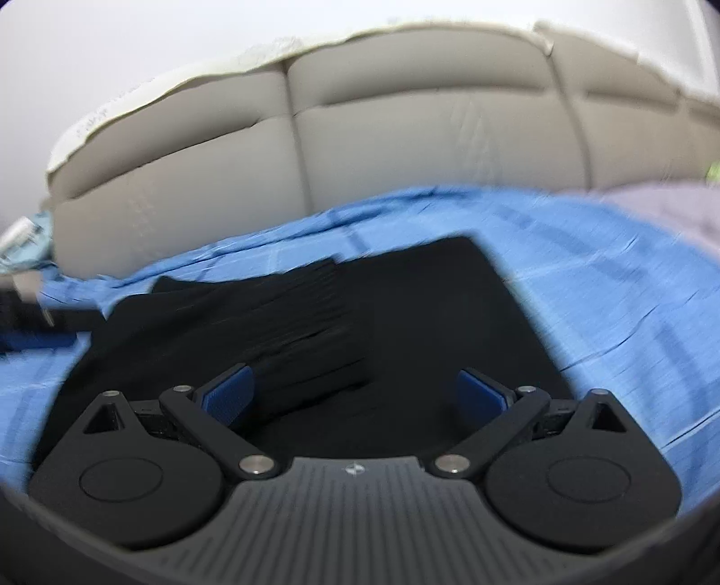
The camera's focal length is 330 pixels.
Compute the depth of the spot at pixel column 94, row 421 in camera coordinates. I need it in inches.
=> Approximately 2.5in.
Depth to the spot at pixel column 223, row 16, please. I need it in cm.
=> Estimated at 56.8cm.
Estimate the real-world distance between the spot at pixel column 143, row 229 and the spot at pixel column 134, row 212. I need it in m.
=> They're about 0.048m apart.
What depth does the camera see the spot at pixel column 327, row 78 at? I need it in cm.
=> That's 58.9cm.
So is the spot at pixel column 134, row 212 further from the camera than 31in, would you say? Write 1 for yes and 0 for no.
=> 0
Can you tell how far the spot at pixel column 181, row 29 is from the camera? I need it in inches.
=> 22.3in or so.
